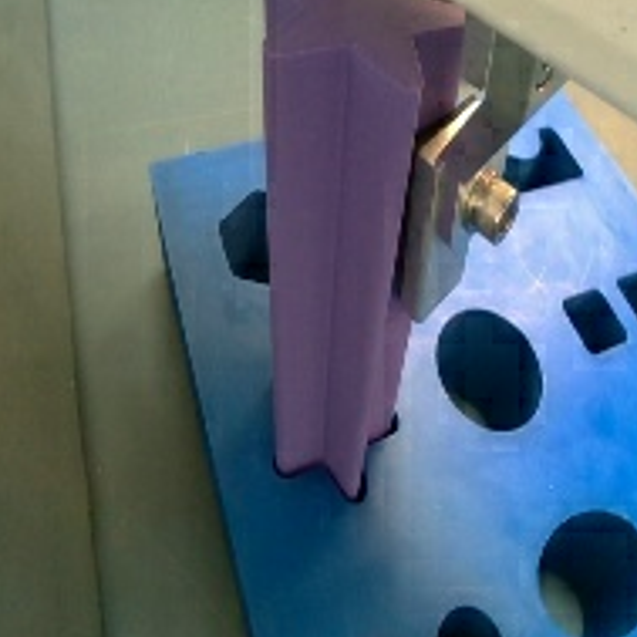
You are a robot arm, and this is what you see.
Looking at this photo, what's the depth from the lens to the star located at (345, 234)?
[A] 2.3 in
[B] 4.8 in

B

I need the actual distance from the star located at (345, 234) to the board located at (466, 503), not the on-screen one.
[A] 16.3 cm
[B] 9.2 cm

B

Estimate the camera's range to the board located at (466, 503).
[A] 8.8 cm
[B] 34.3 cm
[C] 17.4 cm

C

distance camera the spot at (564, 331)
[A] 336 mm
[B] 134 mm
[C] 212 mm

C

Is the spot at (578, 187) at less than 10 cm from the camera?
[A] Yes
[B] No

B

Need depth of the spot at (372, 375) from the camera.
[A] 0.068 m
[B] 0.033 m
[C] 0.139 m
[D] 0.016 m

C

